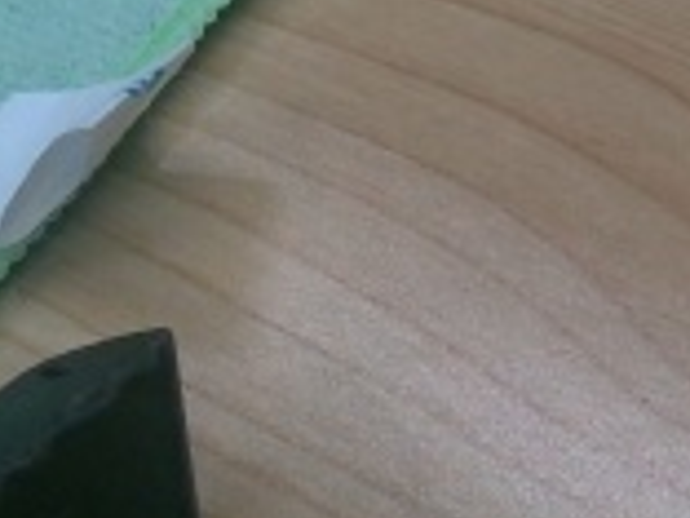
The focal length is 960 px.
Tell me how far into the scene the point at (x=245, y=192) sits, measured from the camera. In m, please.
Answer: 0.121
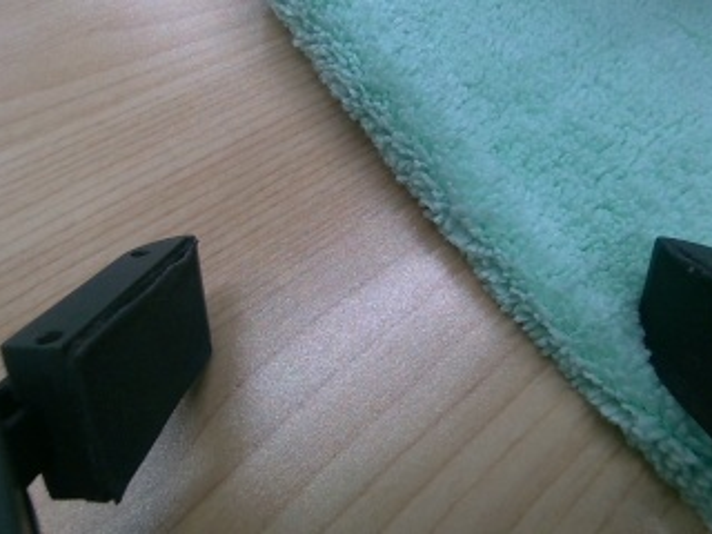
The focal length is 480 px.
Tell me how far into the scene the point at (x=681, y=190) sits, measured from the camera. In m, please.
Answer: 0.097
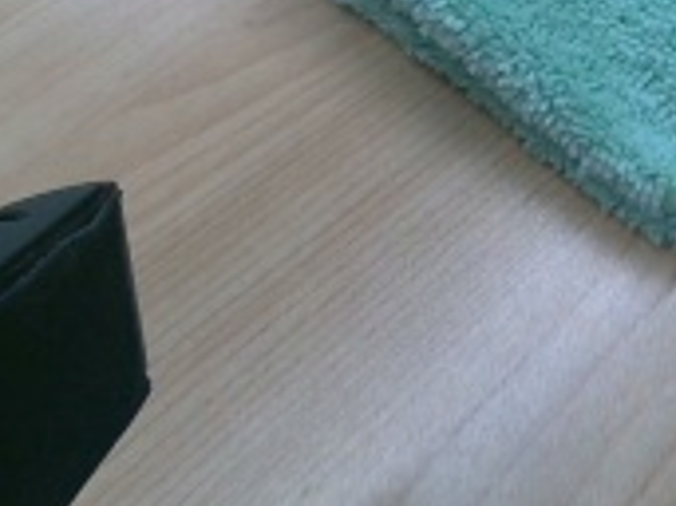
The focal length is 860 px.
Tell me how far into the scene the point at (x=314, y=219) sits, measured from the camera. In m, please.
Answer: 0.180
